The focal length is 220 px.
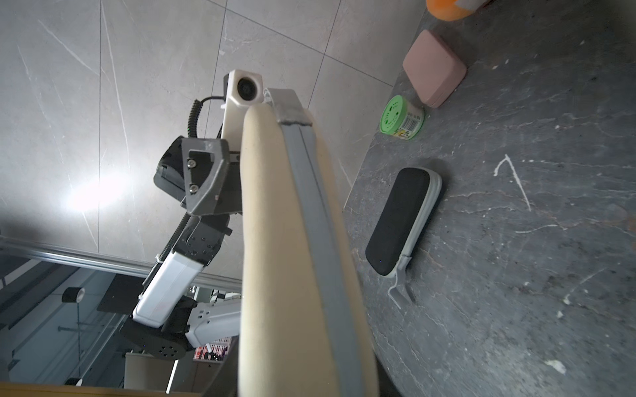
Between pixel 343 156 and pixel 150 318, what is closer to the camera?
pixel 150 318

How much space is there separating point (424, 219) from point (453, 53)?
10.26 inches

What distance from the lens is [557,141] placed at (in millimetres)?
216

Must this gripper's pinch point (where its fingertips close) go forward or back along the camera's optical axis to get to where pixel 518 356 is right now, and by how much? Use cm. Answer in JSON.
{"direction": "forward", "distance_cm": 11.3}

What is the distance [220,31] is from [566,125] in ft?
2.100

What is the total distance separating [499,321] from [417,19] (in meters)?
0.656

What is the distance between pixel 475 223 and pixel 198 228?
35.8 cm

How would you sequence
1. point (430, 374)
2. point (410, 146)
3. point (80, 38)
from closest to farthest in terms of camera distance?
point (430, 374)
point (410, 146)
point (80, 38)

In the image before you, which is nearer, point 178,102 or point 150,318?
point 150,318

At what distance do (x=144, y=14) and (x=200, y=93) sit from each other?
0.598 ft

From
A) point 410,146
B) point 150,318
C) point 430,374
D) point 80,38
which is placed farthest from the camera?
point 80,38

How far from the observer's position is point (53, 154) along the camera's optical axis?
590 millimetres

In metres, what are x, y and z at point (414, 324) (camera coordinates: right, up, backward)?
(0.159, -0.172, -0.326)

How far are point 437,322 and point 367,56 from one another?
1.935 feet

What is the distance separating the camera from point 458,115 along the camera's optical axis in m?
0.336

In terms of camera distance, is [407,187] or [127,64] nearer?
[407,187]

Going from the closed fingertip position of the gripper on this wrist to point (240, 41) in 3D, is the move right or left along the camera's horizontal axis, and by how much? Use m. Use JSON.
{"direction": "left", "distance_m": 0.162}

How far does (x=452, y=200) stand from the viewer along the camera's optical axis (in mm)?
312

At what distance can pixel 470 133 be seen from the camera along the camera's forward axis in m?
0.309

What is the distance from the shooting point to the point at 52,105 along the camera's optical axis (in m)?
0.550

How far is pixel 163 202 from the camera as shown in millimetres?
667

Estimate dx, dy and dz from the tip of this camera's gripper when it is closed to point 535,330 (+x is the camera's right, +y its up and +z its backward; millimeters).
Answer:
(207, -60, -106)

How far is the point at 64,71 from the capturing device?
529mm

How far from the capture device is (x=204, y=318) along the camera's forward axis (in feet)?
1.408

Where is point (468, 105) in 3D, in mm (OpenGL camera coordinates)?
(236, 127, -322)

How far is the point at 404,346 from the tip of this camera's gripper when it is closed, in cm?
32.3

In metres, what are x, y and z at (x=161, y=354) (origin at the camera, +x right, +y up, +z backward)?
(-0.257, -0.258, -0.396)
